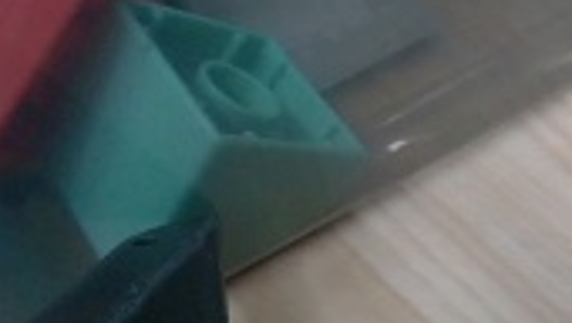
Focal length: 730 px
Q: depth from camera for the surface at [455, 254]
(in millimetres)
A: 118 millimetres
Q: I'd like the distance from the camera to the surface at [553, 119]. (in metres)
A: 0.129 metres
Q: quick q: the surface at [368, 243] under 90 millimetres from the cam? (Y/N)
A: N
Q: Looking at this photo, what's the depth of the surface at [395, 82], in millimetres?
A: 141 millimetres
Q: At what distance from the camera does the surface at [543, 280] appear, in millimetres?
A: 112 millimetres
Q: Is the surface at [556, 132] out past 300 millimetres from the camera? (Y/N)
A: N
